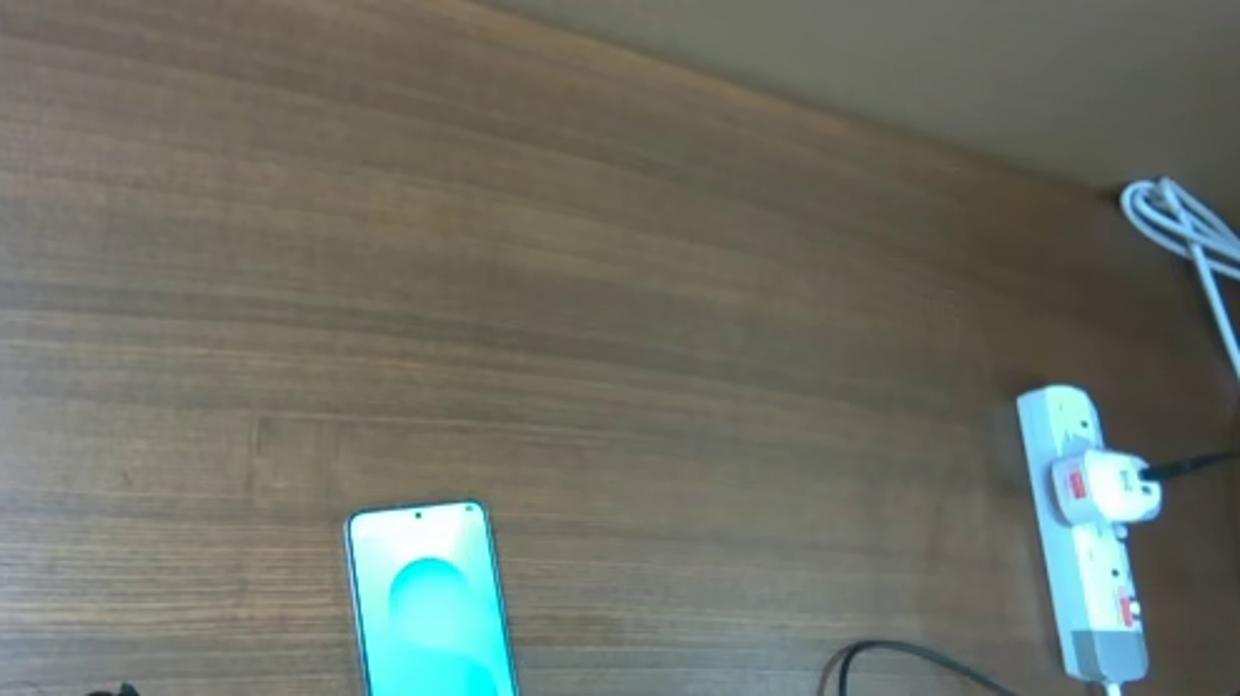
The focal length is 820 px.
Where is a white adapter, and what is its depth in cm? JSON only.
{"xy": [1093, 496], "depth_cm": 52.3}
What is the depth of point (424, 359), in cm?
42.1
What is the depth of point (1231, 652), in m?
0.615
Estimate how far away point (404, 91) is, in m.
0.461
